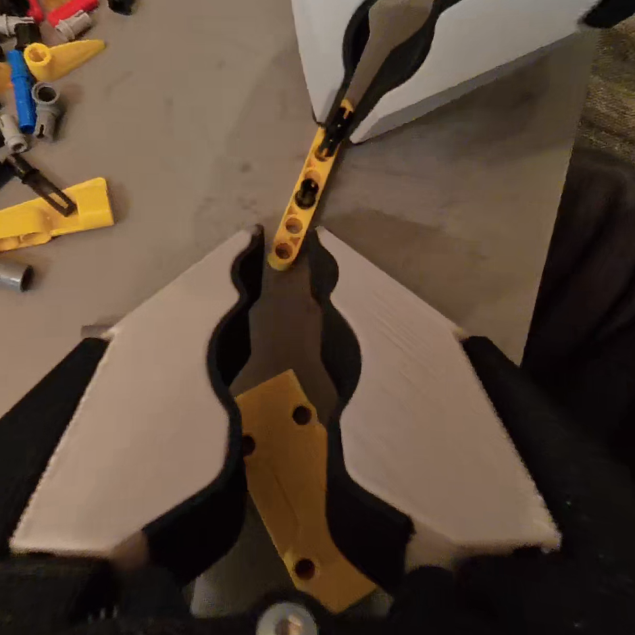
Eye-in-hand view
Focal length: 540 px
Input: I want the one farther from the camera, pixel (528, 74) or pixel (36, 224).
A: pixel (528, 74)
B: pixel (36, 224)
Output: A
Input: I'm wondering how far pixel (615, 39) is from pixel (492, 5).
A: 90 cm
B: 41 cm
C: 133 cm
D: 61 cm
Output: C
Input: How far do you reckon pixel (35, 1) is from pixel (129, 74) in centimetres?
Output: 3 cm.
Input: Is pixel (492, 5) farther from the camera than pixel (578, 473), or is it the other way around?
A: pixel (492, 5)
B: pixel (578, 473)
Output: A
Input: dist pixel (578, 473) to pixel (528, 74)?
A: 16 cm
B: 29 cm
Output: A
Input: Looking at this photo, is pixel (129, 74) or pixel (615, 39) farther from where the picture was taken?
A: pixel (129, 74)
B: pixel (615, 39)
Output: B
